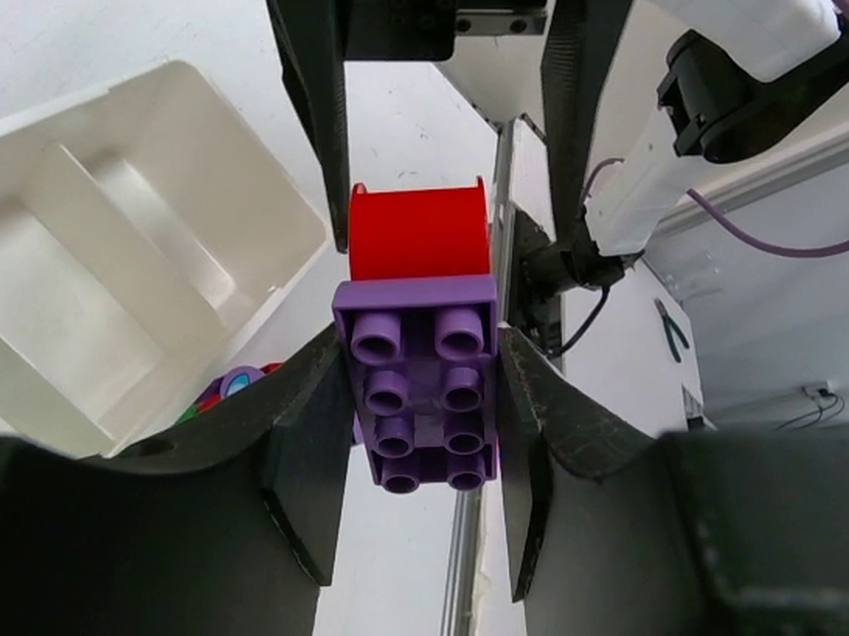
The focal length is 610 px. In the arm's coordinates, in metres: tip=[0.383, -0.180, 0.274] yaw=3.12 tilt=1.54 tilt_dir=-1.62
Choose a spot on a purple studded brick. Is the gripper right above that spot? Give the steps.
Purple studded brick: pixel (419, 337)
Where the gripper would land: (37, 521)
Gap right in the image ≈ -0.015 m, after correcting for the viewing angle (in raw pixels, the point is right of the landing spot)
Gap up in the image ≈ -0.011 m, after correcting for the viewing angle (in raw pixels, the point is above the landing spot)
Image right, in the arm's axes = (cos(yaw), sin(yaw)) = (cos(3.12), sin(3.12)) = (-1.000, 0.022)
Image up, in the arm's axes = (-sin(yaw), cos(yaw)) = (-0.022, -1.000)
Move = gap right × image right + gap up × image up = -0.015 × (-1.000, 0.022) + (-0.011) × (-0.022, -1.000) = (0.015, 0.011) m
Target = tip + move = (0.383, -0.180) + (0.015, 0.011) = (0.398, -0.169) m
Distance to move = √(0.015² + 0.011²) = 0.019 m
Lined up (within 0.02 m)? 0.019 < 0.02, so yes
